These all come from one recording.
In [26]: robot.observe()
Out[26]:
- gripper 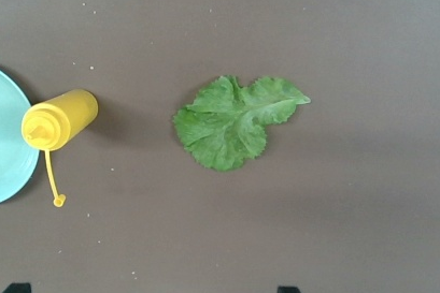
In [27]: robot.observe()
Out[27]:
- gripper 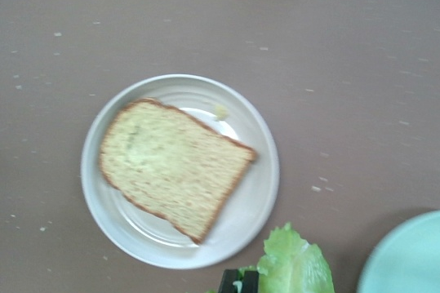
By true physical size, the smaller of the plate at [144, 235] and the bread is the bread.
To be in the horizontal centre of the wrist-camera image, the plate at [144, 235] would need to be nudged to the right.
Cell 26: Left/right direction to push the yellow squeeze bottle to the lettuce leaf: right.
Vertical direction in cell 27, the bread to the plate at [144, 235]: down.
